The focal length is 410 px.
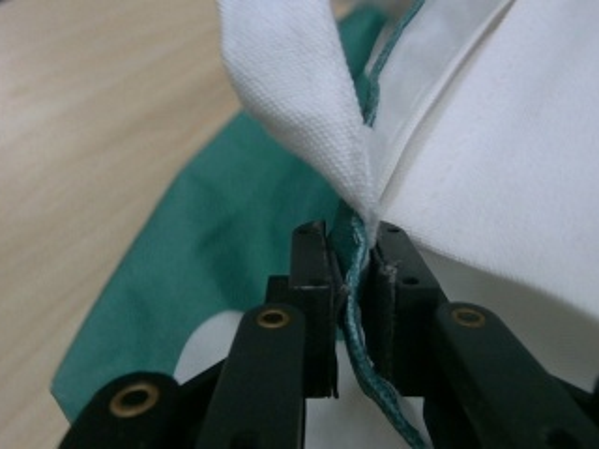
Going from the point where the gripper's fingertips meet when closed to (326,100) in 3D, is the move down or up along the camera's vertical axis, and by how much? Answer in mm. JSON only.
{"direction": "up", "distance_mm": 35}

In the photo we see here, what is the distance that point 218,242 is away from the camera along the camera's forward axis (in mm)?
220

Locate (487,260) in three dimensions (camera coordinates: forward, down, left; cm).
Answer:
(12.6, 1.2, -6.0)

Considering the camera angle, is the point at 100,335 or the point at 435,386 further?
the point at 100,335

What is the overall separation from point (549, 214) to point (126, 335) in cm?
18.9

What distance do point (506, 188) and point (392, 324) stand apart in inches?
3.32

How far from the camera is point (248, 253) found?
218mm

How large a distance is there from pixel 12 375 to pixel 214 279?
99 millimetres

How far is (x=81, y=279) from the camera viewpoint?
0.693 feet

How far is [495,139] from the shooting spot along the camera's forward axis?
0.137 meters

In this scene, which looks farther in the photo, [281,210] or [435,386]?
[281,210]

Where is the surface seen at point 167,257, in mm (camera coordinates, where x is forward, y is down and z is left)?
(215, 17, 69)

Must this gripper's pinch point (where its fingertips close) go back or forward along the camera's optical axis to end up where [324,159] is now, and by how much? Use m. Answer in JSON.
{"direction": "back", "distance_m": 0.020}

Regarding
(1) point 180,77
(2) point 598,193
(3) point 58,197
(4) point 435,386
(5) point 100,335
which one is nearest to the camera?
(4) point 435,386

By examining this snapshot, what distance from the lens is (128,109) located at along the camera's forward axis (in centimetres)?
26.4

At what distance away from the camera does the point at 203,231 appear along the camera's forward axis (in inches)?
8.74

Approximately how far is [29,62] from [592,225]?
0.333 m

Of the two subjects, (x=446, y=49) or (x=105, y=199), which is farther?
(x=105, y=199)

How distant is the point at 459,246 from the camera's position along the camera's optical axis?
5.01 inches

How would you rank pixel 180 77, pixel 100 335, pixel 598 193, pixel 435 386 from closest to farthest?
pixel 435 386
pixel 598 193
pixel 100 335
pixel 180 77

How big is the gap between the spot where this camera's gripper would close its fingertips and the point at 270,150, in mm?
144

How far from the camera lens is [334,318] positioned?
79mm

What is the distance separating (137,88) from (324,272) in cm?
24.1

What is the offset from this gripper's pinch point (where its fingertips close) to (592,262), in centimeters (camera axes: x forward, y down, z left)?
(1.4, 0.5, -8.1)

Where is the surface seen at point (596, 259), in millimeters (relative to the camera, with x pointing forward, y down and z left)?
(127, 11, -96)

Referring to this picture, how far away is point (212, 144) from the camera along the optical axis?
0.249 metres

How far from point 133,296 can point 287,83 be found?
0.517ft
